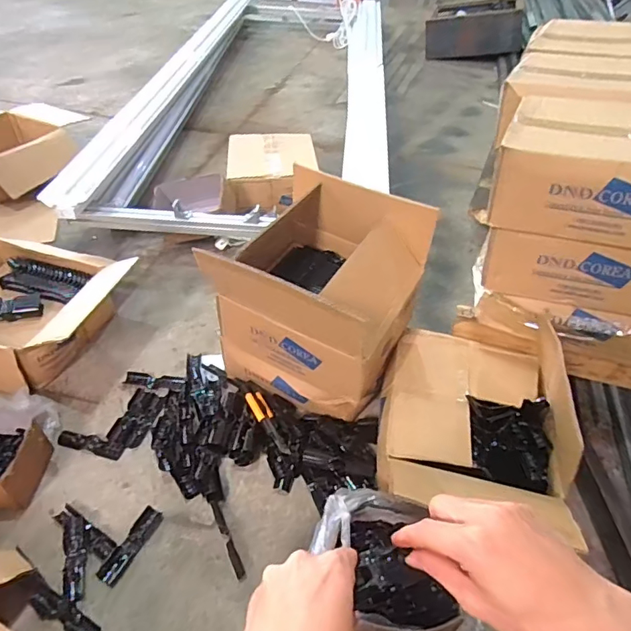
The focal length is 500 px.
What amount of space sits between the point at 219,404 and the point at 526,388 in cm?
59.8

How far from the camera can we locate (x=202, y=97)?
7.370 ft

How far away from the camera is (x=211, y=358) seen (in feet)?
3.697

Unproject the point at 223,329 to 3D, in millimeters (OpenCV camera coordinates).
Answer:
(-181, 27, 976)

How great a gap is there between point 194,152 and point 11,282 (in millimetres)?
932

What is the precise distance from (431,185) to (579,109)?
956 millimetres

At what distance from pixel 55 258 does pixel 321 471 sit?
0.840 metres

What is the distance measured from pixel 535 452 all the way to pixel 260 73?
232.2 centimetres

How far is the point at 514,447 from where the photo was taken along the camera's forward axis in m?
0.865

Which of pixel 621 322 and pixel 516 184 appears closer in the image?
pixel 516 184

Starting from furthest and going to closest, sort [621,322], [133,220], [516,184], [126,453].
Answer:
[133,220] → [126,453] → [621,322] → [516,184]

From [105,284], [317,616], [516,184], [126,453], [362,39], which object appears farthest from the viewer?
[362,39]

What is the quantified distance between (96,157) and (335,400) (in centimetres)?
99.5

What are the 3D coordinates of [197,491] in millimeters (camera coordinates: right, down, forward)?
(-210, 312, 882)

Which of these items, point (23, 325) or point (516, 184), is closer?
point (516, 184)

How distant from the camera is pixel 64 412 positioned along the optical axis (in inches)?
39.57

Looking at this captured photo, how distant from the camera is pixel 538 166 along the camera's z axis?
734mm

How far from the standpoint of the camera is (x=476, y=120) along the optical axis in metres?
1.978

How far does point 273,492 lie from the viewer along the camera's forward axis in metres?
0.909

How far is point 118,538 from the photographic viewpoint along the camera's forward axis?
828 mm

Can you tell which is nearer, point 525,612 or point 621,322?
point 525,612

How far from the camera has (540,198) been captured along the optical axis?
76.5 cm

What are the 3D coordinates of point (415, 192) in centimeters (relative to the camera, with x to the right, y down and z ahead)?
(36.5, -44.8, 181.3)
